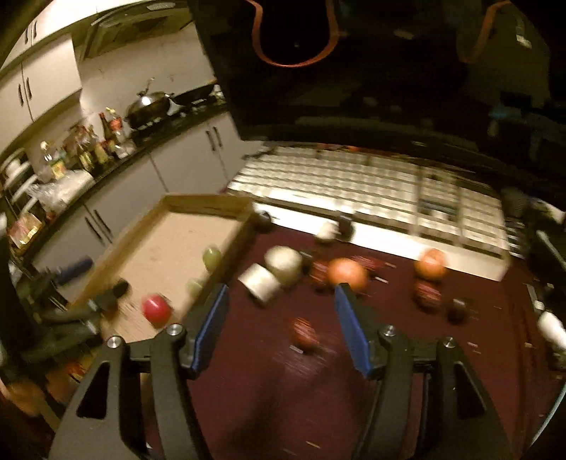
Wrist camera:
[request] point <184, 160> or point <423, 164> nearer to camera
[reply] point <423, 164>
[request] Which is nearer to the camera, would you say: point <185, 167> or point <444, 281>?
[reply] point <444, 281>
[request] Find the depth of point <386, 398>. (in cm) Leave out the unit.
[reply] 4.3
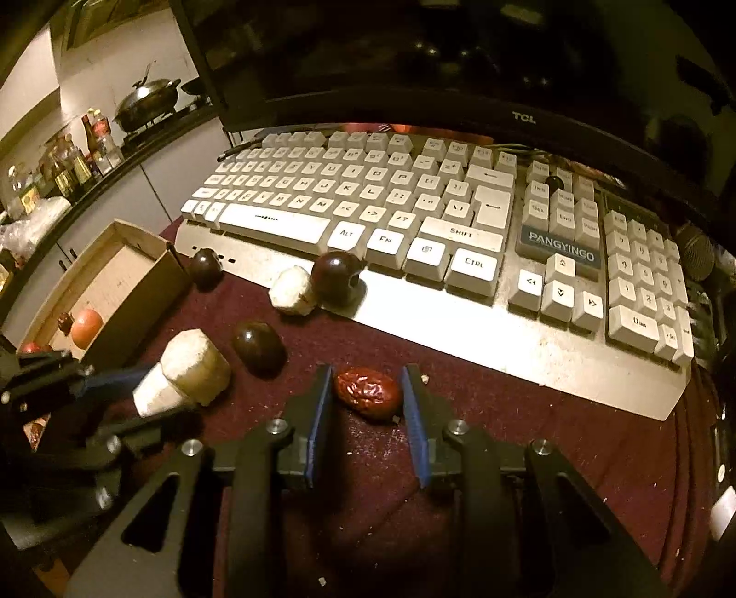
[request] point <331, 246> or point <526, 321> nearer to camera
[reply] point <526, 321>
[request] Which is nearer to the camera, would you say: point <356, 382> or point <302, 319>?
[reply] point <356, 382>
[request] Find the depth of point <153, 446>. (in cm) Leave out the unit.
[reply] 8.8
